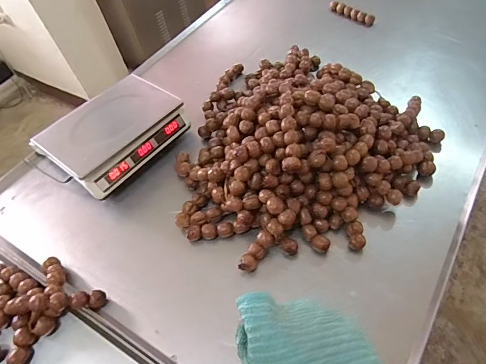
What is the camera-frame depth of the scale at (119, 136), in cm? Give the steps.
Edges: (55, 179), (169, 92)
Physical span across the view ≈ 37.9 cm
Span in the image = sqrt((169 - 55)^2 + (179 - 92)^2) = 143 px
Focal length ≈ 370 px
Distance = focal length * physical span / span in the image = 370 * 37.9 / 143 = 98.1 cm
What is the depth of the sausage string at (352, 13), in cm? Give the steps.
Edges: (329, 5), (374, 23)
Physical span across the view ≈ 17.5 cm
Span in the image = sqrt((374 - 329)^2 + (23 - 5)^2) = 48 px
Distance = focal length * physical span / span in the image = 370 * 17.5 / 48 = 134.9 cm
